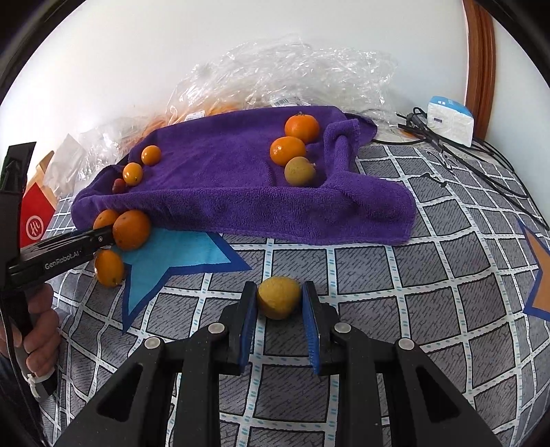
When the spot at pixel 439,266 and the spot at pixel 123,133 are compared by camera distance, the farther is the spot at pixel 123,133.
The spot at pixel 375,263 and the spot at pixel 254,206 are 8.9 centimetres apart.
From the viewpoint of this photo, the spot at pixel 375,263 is 12.9 centimetres away.
